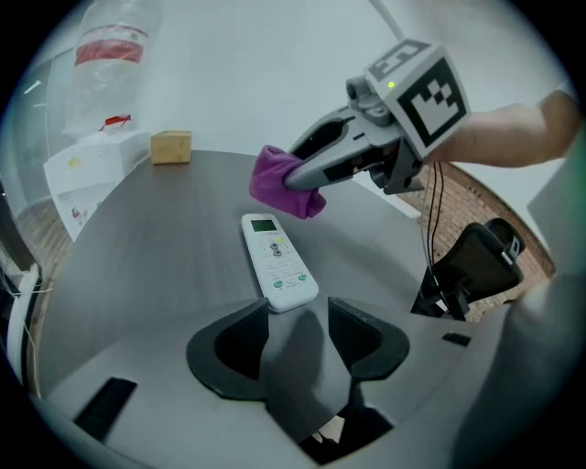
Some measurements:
So how far away from us is the cloth located at x=278, y=181 in this picture? Round it.

6 inches

Quick one: the point at x=352, y=127 nearer the lens than the point at x=212, y=126?

yep

depth check: the point at x=320, y=189 beyond the point at x=331, y=343?

yep

how far away is the cloth located at x=278, y=181 from the point at x=169, y=204
Round it.

7 inches

From this vantage point, how far off is the point at x=320, y=356? Round it.

3 inches

How far does the point at x=357, y=278 lie from the point of view of this shot? Round it.

7 inches

